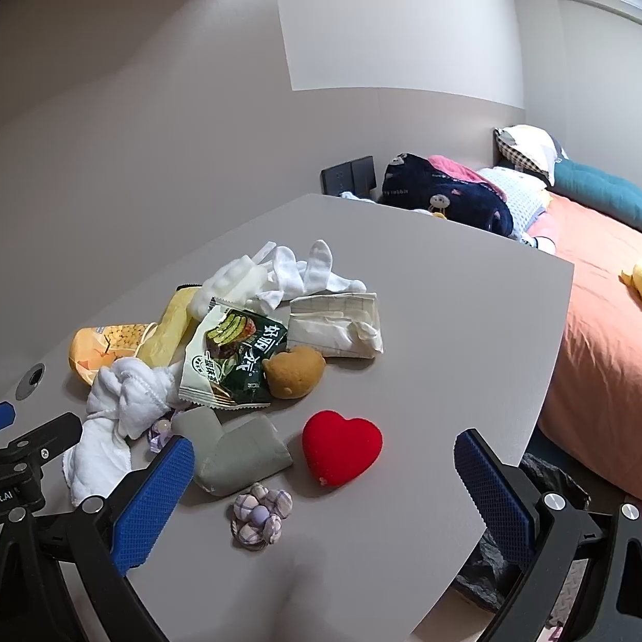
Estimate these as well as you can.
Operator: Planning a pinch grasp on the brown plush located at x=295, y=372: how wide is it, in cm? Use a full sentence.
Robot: The estimated width of the brown plush located at x=295, y=372 is 4.4 cm.
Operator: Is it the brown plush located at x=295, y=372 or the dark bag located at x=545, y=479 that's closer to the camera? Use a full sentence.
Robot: Between the brown plush located at x=295, y=372 and the dark bag located at x=545, y=479, the one closer to the camera is the brown plush.
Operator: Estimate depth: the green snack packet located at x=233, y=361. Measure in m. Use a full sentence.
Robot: Seen from the camera, the green snack packet located at x=233, y=361 lies at a depth of 0.228 m.
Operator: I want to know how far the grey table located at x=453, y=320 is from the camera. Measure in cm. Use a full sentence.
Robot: The range from the camera to the grey table located at x=453, y=320 is 27.0 cm.
